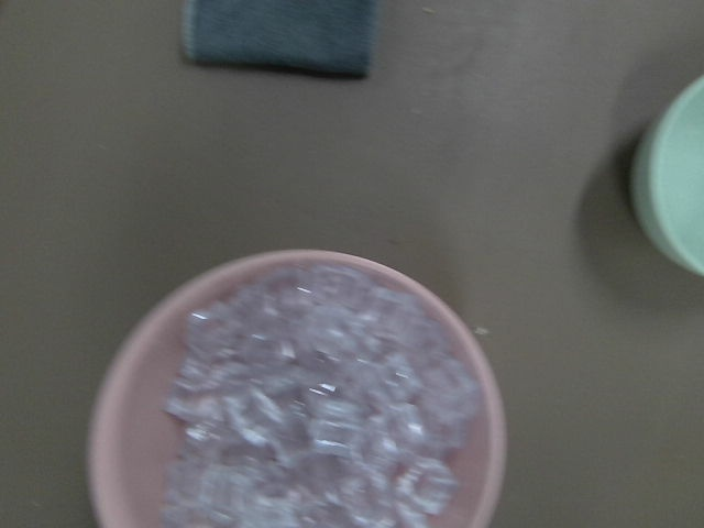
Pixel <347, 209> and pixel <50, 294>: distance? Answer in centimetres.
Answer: 20.6 cm
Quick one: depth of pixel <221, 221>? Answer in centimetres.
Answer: 34.2 cm
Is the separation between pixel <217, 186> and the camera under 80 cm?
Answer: yes
